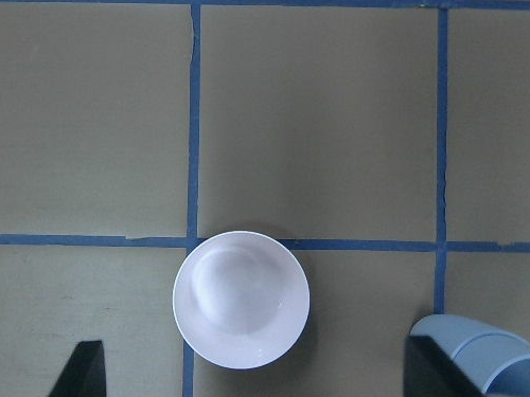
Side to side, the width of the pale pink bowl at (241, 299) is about 121 millimetres.
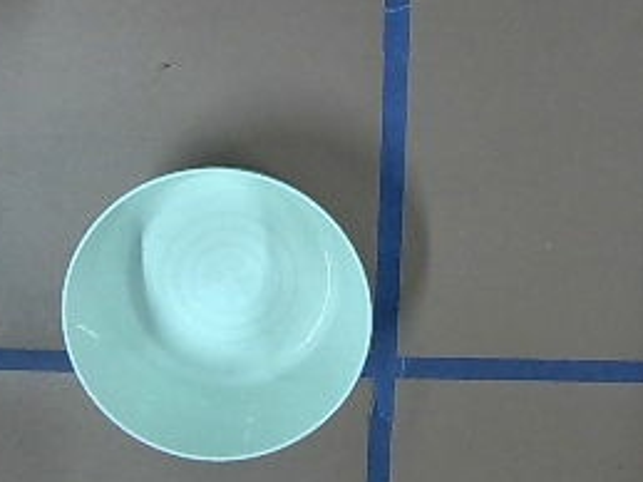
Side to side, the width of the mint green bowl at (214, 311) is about 120 millimetres.
